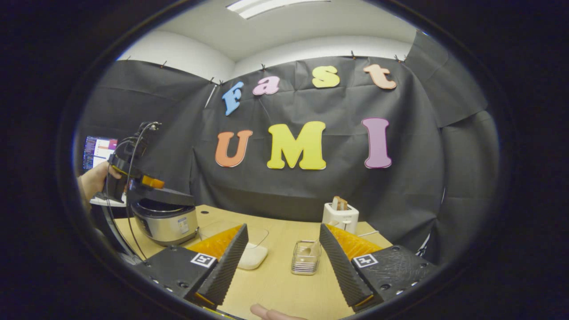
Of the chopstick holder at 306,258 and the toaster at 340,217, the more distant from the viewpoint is the toaster.
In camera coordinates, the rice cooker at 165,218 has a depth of 0.304 meters.
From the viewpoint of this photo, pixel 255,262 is 0.363 meters away.
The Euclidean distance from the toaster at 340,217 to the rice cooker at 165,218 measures 0.604 meters.
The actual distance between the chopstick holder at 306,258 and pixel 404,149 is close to 0.769 meters.
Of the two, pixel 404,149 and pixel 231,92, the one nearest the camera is pixel 404,149.
